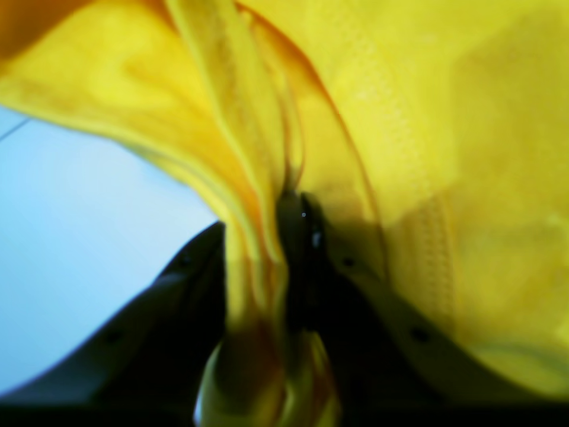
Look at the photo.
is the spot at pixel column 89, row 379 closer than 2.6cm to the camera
no
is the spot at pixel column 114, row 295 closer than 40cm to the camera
yes
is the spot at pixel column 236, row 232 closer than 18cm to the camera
yes
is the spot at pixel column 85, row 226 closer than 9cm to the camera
no
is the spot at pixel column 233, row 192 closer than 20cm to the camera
yes
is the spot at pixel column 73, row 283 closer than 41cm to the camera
yes
